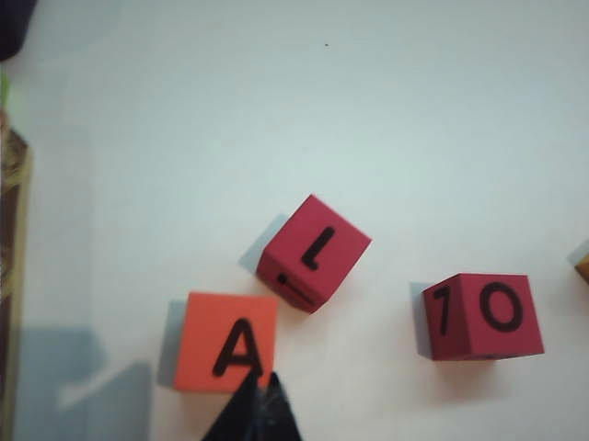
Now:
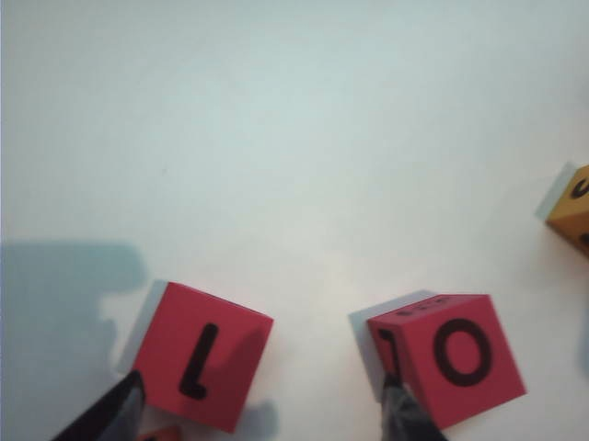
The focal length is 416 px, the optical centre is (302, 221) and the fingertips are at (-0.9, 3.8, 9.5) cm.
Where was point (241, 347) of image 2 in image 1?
[347, 248]
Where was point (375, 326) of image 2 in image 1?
[430, 292]
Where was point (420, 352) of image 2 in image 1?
[469, 296]
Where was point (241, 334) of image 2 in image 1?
[348, 241]
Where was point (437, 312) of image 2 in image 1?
[487, 274]
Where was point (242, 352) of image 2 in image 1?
[347, 251]
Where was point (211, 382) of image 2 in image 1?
[322, 262]
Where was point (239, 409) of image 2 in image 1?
[335, 288]
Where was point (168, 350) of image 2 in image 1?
[300, 233]
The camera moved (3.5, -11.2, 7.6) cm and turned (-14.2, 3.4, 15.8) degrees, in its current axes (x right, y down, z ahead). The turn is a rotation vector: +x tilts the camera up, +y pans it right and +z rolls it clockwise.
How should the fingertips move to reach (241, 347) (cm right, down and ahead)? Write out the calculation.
In image 1: (347, 248)
Lens distortion: small
Without the rotation = (347, 248) rotated by (14.2, -3.4, -15.8) degrees = (314, 135)
Shift in y = 135 - 347 = -212 px
Pixels from centre = 135 - 221 = -86 px
Depth = (focal length × move down - pixels from centre × move ahead) / shift = (416 × (-11.2) - (-86) × 7.6) / (-212) = (-4659.2 - (-653.6)) / (-212) = -4005.6 / (-212) = 18.9 cm
Right of the camera = (x - centre x) × depth / focal length = (241 - 302) × 18.9 / 416 = -2.8 cm
Down from the camera = (y - centre y) × depth / focal length = (347 - 221) × 18.9 / 416 = 5.7 cm
From the fingertips = (right, down, depth) - fingertips = (-2.8, 5.7, 18.9) - (-0.9, 3.8, 9.5) = (-1.9, 1.9, 9.4) cm
Between the fingers? no
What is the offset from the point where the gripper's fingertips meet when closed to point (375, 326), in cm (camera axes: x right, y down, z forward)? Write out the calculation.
In image 1: (430, 292)
Lens distortion: small
Without the rotation = (430, 292) rotated by (14.2, -3.4, -15.8) degrees = (404, 156)
Shift in y = 156 - 326 = -170 px
Pixels from centre = 156 - 221 = -65 px
Depth = (focal length × move down - pixels from centre × move ahead) / shift = (416 × (-11.2) - (-65) × 7.6) / (-170) = (-4659.2 - (-494)) / (-170) = -4165.2 / (-170) = 24.5 cm
Right of the camera = (x - centre x) × depth / focal length = (375 - 302) × 24.5 / 416 = 4.3 cm
Down from the camera = (y - centre y) × depth / focal length = (326 - 221) × 24.5 / 416 = 6.2 cm
From the fingertips = (right, down, depth) - fingertips = (4.3, 6.2, 24.5) - (-0.9, 3.8, 9.5) = (5.2, 2.4, 15.0) cm
Between the fingers? no
